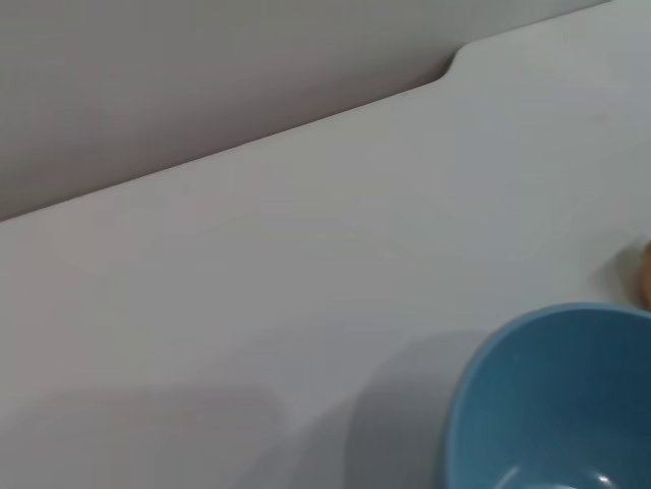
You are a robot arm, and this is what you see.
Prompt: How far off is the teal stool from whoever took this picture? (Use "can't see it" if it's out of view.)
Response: can't see it

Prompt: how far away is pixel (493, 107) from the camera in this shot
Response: The depth is 41.2 cm.

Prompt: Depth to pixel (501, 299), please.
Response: The camera is 31.4 cm from pixel (501, 299).

